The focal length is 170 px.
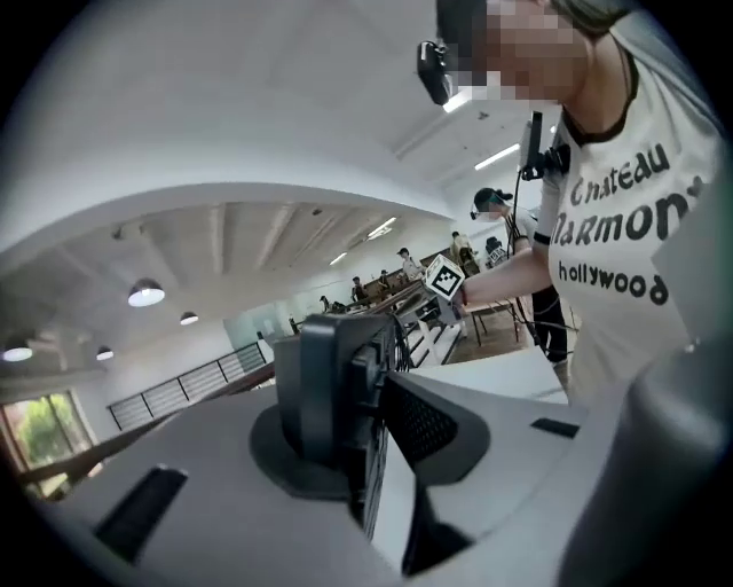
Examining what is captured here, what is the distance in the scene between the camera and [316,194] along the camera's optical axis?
4.436 ft

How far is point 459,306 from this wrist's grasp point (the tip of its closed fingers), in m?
0.343

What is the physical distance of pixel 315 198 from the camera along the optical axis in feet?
4.629

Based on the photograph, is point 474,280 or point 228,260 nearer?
point 474,280

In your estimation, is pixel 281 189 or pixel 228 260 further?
pixel 228 260

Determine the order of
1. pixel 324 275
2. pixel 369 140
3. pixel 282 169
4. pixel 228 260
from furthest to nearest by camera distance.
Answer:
1. pixel 324 275
2. pixel 228 260
3. pixel 369 140
4. pixel 282 169

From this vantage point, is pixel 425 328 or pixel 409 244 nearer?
pixel 425 328

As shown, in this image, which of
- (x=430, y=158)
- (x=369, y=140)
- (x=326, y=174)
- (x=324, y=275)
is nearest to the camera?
(x=326, y=174)

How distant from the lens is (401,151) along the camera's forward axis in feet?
8.398

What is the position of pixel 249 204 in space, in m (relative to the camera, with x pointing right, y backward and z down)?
(-2.157, -2.630, -1.556)

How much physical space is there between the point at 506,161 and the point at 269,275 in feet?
25.928

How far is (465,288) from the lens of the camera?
1.265ft

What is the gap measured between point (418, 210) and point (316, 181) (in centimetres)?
196.1

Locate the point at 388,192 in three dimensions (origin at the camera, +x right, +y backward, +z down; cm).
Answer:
(30.3, -209.1, -128.4)

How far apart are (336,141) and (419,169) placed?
91.84 inches

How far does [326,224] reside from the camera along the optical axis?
4181 mm

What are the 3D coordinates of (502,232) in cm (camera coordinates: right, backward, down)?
(354.0, -366.2, -147.4)

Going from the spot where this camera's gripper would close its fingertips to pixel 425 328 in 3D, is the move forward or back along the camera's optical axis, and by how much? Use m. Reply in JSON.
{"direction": "forward", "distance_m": 1.404}

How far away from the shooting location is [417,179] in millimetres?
3073

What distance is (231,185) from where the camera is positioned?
0.812 metres

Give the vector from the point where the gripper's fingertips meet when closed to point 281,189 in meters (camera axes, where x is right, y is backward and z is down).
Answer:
(-0.639, -0.991, -0.792)

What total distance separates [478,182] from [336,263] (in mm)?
5086

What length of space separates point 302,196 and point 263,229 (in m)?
2.998

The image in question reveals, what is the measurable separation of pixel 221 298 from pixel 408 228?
6.005 m

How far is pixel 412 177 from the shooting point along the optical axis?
2922mm

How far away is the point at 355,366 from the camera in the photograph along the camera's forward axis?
62mm

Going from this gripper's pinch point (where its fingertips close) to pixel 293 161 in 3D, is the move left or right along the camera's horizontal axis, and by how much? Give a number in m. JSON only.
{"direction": "left", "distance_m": 0.610}
